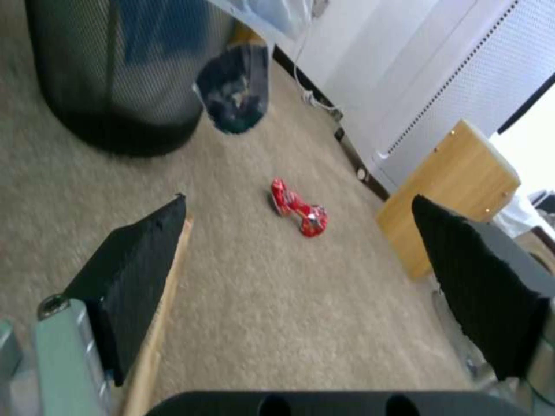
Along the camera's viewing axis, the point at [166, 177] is 14.8 in out.
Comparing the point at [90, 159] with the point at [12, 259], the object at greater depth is the point at [90, 159].
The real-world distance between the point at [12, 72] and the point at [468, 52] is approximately 52.1 in.
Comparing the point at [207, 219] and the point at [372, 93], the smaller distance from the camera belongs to the point at [207, 219].
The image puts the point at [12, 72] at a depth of 11.6 in.
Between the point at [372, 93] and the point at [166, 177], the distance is 46.6 in.
